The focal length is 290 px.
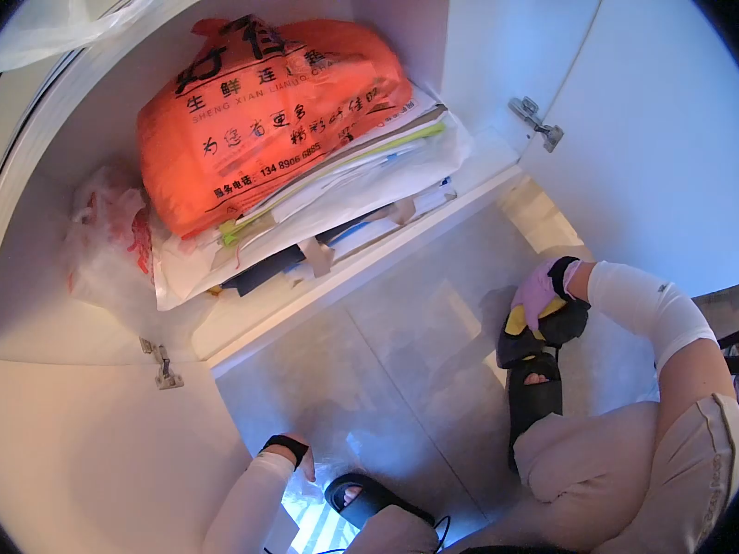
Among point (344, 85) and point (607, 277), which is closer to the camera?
point (344, 85)

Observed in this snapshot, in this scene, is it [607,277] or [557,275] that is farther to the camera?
[557,275]

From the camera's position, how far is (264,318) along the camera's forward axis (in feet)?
1.51

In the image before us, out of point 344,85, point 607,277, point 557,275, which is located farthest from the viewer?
point 557,275

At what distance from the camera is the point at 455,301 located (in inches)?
22.19

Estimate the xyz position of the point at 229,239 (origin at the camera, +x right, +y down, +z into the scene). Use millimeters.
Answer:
(-170, -46, 314)

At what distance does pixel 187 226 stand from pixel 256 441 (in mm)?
470

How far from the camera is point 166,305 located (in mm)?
303

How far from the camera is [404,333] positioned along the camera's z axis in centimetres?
55.0

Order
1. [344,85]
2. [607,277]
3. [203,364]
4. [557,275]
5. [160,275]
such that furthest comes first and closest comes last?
[203,364], [557,275], [160,275], [607,277], [344,85]

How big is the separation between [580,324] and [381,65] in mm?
507

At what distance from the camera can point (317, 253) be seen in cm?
37.7

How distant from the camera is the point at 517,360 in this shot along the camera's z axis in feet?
1.57

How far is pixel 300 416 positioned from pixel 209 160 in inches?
19.53

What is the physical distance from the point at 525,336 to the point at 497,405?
0.506ft

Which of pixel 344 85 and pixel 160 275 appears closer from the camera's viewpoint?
pixel 344 85

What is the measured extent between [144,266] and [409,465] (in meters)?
0.58

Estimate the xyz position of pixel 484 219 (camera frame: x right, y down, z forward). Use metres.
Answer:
(0.255, -0.127, 0.582)

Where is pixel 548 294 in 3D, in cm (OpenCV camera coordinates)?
(29.6, 2.9, 40.3)

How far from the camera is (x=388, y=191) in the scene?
0.36m

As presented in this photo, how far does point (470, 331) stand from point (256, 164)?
1.577 feet

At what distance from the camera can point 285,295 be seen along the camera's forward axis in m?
0.46

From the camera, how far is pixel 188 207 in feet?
0.82
